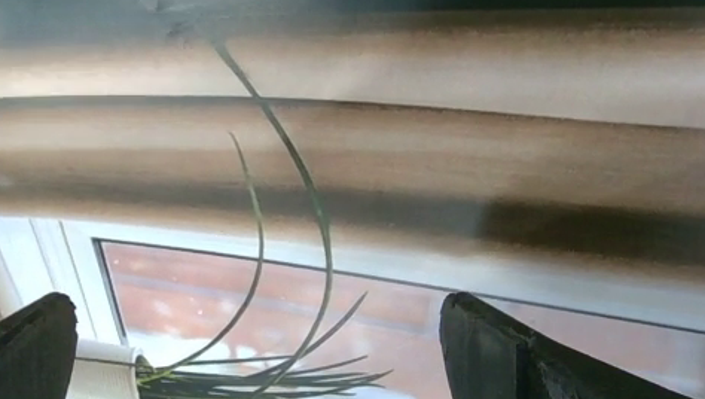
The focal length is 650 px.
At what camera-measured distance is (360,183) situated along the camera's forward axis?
0.562 feet

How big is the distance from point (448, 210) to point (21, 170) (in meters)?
0.142

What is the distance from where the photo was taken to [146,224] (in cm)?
20.1

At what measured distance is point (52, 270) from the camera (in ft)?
0.737

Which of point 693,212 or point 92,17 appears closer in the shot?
point 693,212

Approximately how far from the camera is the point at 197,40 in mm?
168

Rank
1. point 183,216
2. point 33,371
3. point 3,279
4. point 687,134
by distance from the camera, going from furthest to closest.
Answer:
point 3,279, point 183,216, point 687,134, point 33,371

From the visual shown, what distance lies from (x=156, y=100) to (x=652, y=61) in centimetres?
12.1

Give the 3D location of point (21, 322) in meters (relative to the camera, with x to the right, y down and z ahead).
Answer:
(-0.062, 0.023, 0.113)

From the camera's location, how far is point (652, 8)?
0.448ft

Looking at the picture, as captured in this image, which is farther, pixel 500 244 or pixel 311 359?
pixel 311 359

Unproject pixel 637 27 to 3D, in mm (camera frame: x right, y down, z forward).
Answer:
(56, -34, 139)

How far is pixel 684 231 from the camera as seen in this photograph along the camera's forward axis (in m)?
0.151

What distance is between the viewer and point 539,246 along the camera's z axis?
16.3 centimetres

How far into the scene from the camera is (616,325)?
16.4 centimetres

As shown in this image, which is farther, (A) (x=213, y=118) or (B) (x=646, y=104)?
(A) (x=213, y=118)

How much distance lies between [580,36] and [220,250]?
0.114 m

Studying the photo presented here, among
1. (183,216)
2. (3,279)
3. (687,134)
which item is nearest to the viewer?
(687,134)

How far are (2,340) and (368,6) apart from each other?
0.105 meters

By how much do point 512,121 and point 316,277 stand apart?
0.071 m

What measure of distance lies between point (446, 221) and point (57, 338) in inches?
3.83

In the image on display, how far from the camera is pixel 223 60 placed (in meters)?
0.168

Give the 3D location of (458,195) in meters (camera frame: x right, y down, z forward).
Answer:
(0.025, -0.001, 0.164)
